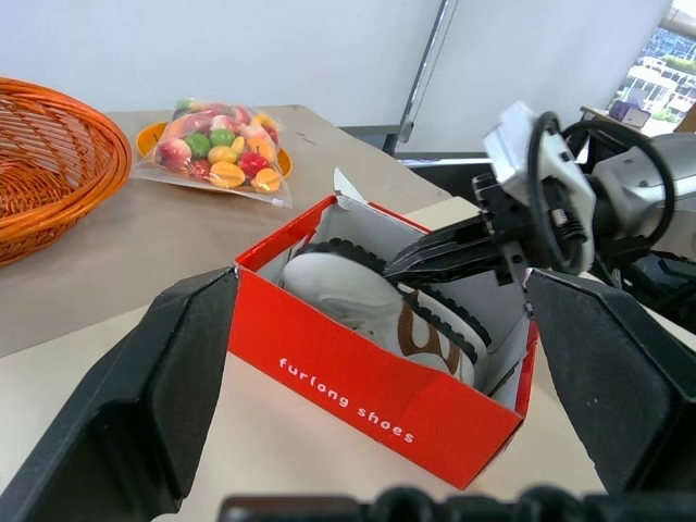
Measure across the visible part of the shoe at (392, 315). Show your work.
Actual span ≈ 14.1 cm
Edges: (290, 261), (476, 360)
Span in pixels = sqrt((476 - 290)^2 + (360 - 261)^2) = 211 px
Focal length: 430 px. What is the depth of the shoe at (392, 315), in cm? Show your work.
Distance from the camera = focal length * actual span / span in pixels = 430 * 14.1 / 211 = 28.7 cm
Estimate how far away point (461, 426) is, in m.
0.238
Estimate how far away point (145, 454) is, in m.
0.063
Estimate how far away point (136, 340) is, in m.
0.067
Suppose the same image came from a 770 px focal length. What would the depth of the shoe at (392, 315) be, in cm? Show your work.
Distance from the camera = focal length * actual span / span in pixels = 770 * 14.1 / 211 = 51.5 cm
